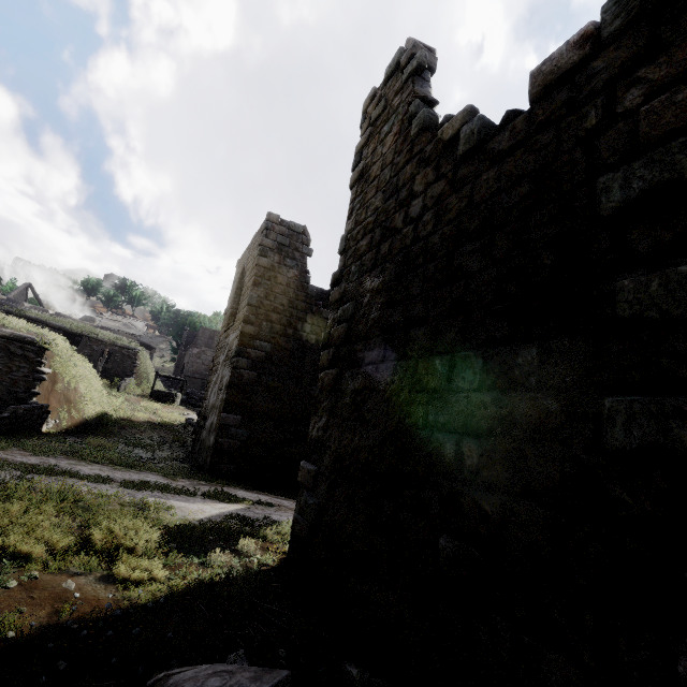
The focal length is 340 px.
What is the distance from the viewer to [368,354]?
5.17 metres

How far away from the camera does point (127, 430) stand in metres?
16.1

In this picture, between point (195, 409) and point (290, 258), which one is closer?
point (290, 258)

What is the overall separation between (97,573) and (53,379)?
11.8m

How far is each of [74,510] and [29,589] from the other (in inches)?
100

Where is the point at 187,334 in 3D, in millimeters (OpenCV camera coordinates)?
(-24724, -1444, 54375)

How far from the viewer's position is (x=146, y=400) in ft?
73.9

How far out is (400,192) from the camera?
5543 millimetres

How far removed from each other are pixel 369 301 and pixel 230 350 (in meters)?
10.00

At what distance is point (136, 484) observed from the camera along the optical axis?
7.31 m

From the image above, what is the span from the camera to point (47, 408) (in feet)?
38.7

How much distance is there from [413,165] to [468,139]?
1.34 m

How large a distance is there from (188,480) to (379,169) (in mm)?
9243

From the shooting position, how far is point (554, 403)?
2549 mm

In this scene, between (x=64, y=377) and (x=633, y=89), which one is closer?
(x=633, y=89)

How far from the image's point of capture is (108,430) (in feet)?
48.3

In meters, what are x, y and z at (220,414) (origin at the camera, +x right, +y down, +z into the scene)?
(-4.44, 2.58, 12.41)

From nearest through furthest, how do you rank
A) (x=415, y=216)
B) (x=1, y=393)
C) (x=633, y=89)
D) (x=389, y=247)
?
(x=633, y=89), (x=415, y=216), (x=389, y=247), (x=1, y=393)

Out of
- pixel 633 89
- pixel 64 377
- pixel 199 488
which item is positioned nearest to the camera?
pixel 633 89

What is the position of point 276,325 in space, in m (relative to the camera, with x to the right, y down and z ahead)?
(-2.69, -0.71, 13.77)

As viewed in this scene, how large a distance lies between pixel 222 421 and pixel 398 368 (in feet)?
31.7

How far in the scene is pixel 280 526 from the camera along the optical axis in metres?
7.59

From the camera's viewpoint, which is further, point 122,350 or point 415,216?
point 122,350
